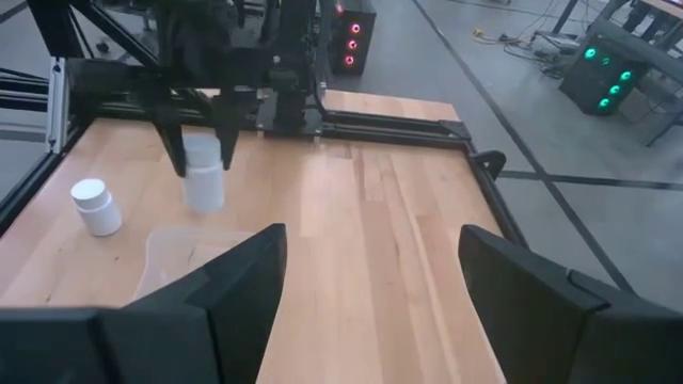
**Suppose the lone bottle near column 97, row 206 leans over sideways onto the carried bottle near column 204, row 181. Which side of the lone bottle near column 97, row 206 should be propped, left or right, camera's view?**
right

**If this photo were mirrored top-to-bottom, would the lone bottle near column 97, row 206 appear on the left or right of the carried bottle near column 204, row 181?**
left

